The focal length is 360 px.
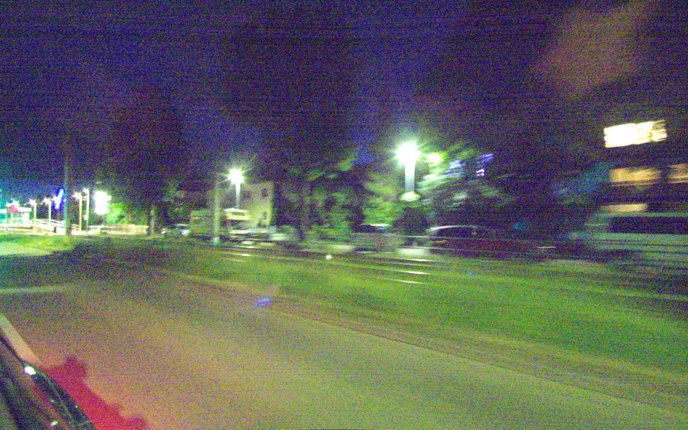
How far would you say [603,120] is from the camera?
22.9 m

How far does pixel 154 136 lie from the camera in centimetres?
3310

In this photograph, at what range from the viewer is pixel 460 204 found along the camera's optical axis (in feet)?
66.8

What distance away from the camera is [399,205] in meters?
28.4

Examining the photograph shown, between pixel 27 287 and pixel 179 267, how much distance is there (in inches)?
122

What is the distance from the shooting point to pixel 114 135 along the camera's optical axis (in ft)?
109

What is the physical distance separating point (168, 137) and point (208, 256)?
28.7 meters

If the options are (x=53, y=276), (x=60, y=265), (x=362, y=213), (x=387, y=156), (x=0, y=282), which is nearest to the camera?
(x=0, y=282)

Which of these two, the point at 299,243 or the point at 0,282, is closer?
the point at 0,282

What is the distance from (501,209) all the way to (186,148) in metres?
30.8

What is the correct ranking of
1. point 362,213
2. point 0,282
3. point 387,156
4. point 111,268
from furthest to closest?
point 362,213 → point 387,156 → point 111,268 → point 0,282

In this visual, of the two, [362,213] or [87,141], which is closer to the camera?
[87,141]

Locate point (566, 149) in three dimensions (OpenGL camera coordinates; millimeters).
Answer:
(14378, 3959, -22582)

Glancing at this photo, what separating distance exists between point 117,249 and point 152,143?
894 inches

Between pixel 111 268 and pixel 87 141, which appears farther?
pixel 87 141

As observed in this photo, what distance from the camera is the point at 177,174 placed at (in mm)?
35375

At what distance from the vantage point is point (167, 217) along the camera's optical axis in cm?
5088

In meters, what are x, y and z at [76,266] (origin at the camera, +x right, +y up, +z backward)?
(-8.43, -1.63, -11.50)

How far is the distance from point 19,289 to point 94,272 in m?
2.40

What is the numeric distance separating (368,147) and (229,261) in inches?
809

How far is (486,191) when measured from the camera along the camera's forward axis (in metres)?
20.2

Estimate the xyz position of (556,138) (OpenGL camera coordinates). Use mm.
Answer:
(13754, 4638, -22585)

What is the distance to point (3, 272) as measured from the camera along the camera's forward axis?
1030 centimetres
